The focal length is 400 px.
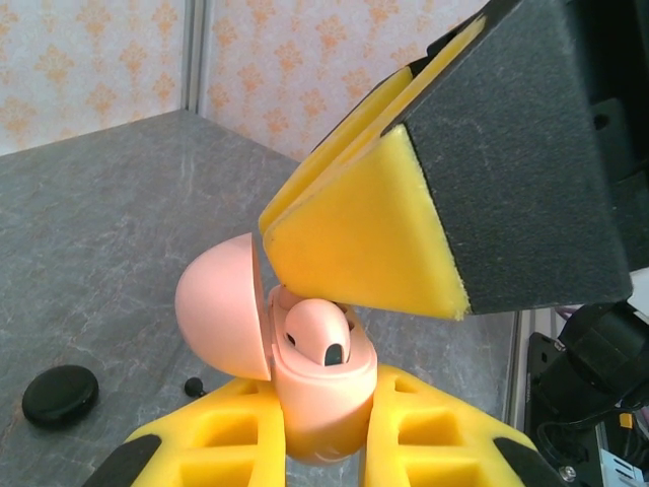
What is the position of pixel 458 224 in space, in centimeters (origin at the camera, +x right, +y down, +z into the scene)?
(2.3, -0.3, 6.6)

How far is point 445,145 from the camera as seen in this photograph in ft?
0.205

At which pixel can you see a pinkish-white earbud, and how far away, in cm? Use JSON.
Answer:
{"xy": [319, 340], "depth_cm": 7.2}

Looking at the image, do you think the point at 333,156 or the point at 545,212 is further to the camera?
the point at 333,156

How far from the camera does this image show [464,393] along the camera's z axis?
419 mm

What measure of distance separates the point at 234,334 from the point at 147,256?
433 mm

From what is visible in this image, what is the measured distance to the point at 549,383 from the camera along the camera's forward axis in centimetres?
41.7

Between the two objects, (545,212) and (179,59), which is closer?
(545,212)

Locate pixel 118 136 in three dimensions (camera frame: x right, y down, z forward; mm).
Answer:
(-334, -179, 657)

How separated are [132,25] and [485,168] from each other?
2.524ft

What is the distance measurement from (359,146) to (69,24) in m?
0.682

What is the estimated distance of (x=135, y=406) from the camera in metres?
0.322

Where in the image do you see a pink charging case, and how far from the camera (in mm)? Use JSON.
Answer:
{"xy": [322, 401], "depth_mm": 69}

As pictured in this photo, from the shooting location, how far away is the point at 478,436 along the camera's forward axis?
61mm

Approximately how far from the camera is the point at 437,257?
67mm

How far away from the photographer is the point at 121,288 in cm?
41.2

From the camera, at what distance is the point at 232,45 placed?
76.1 centimetres

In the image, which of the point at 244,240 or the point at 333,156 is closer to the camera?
the point at 244,240

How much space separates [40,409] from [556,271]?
0.345m
